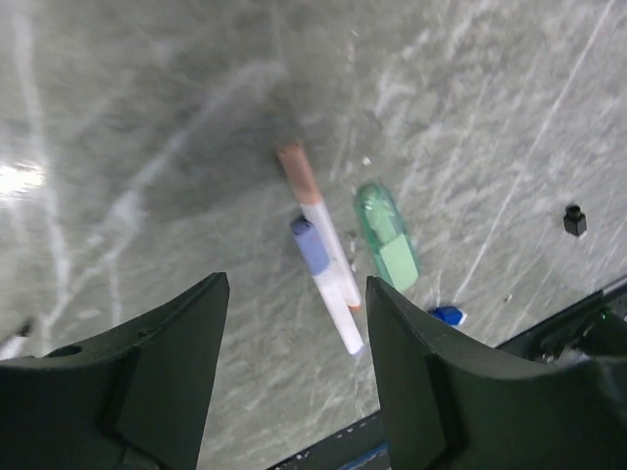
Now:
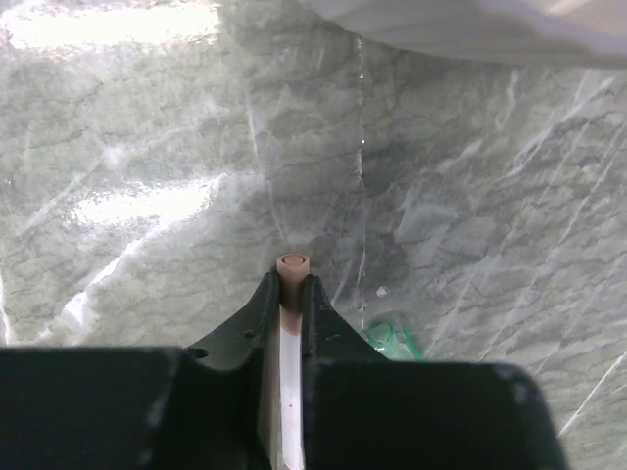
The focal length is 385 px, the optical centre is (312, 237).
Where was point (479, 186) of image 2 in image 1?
[428, 67]
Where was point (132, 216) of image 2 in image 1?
[177, 110]
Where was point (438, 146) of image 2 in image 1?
[403, 36]
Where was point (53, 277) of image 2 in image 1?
[102, 179]
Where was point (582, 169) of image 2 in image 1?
[488, 51]
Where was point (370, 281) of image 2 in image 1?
[359, 153]
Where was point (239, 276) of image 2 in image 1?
[264, 159]
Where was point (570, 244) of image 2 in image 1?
[481, 110]
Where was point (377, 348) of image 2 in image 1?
[368, 207]
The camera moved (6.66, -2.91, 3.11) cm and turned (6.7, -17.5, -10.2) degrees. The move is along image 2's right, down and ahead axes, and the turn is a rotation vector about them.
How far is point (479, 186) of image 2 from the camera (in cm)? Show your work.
In image 1: (428, 67)
Lens distortion: small
Corrected for the turn = (428, 67) rotated by (-6.7, 17.5, 10.2) degrees = (595, 132)
Shift in x = 595 - 479 = 116 px
Pixels from centre = 595 - 312 = 283 px
Depth = (focal length * move right - pixels from centre * move ahead) / shift = (385 * 6.66 - 283 * 3.11) / 116 = (2564.1 - 880.13) / 116 = 1683.97 / 116 = 14.5 cm
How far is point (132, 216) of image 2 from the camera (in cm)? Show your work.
In image 1: (177, 110)
Lens distortion: small
Corrected for the turn = (177, 110) rotated by (-6.7, 17.5, 10.2) degrees = (320, 153)
Shift in x = 320 - 132 = 188 px
Pixels from centre = 320 - 312 = 8 px
Depth = (focal length * move right - pixels from centre * move ahead) / shift = (385 * 6.66 - 8 * 3.11) / 188 = (2564.1 - 24.88) / 188 = 2539.22 / 188 = 13.5 cm
